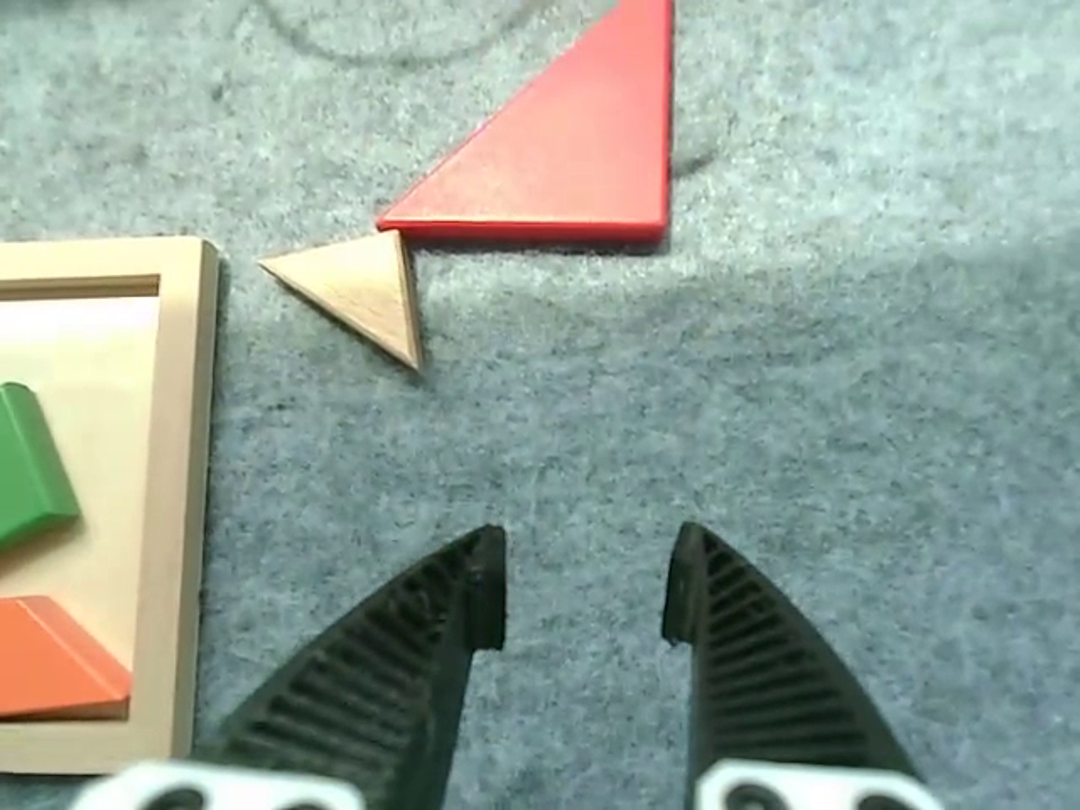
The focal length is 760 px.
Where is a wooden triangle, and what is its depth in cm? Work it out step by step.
Position in the image: (365, 287)
Edges: (338, 318), (396, 231)
Span in the image = √((396 - 338)² + (318 - 231)²) = 105 px
True span ≈ 2.4 cm
Distance = focal length · true span / span in the image = 760 · 2.4 / 105 = 17.4 cm
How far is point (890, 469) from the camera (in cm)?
17.0
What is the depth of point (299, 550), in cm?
17.6
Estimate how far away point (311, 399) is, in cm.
18.2
